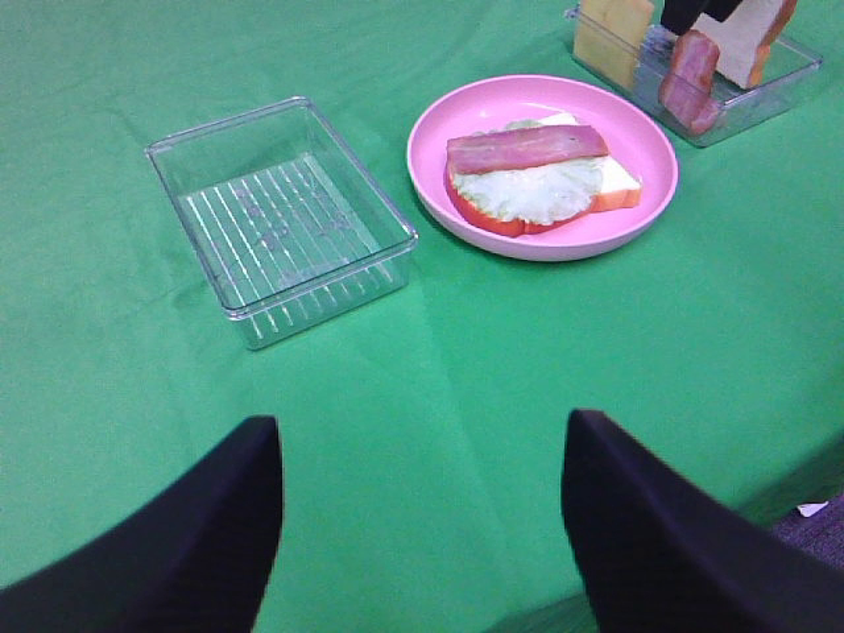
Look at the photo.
The forward distance from the fingertips along the gripper's pointing direction to the bacon strip near column 522, row 148 is forty-two centimetres.
Measured left/right from the fingertips, the bacon strip near column 522, row 148 sits nine centimetres to the right.
